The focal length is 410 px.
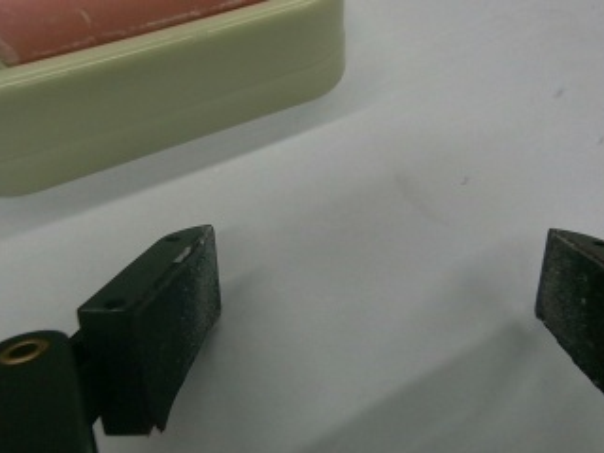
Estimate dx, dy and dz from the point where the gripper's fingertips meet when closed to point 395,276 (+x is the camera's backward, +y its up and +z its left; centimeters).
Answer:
(0.5, -0.6, -0.5)

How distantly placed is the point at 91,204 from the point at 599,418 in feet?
0.463

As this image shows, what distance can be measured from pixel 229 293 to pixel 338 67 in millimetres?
80

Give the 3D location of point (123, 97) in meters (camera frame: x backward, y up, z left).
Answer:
(-0.109, 0.033, 0.045)

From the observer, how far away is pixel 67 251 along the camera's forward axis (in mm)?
113

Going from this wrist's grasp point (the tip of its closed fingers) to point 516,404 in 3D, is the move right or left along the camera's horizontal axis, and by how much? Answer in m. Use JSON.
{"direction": "right", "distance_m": 0.031}

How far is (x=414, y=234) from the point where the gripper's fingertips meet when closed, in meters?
0.013

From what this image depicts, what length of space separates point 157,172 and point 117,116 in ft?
0.061

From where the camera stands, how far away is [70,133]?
11.2 centimetres

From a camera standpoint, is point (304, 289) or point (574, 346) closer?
point (574, 346)

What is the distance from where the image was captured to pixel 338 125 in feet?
0.427

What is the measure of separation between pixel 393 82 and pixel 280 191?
58mm

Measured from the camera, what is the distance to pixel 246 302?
0.105m

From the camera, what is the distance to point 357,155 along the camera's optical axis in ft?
0.409

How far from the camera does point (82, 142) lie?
115 mm

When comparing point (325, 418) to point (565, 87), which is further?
point (565, 87)

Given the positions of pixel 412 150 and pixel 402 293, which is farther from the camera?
pixel 412 150

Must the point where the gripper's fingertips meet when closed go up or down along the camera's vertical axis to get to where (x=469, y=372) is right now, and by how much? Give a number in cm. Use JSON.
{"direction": "down", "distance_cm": 2.8}

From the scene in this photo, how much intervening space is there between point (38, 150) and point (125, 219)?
27 mm

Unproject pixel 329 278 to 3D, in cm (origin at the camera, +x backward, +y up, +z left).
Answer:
(-10.7, -1.4, -0.7)

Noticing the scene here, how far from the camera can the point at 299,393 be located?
95 mm

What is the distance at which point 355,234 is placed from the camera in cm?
11.3

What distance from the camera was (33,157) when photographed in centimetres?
11.3

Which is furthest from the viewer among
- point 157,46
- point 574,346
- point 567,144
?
point 567,144

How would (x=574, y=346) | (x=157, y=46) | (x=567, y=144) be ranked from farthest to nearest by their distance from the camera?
(x=567, y=144) > (x=157, y=46) > (x=574, y=346)

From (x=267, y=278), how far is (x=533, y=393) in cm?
7.1

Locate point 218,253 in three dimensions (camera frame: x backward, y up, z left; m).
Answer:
(-0.112, -0.007, 0.022)
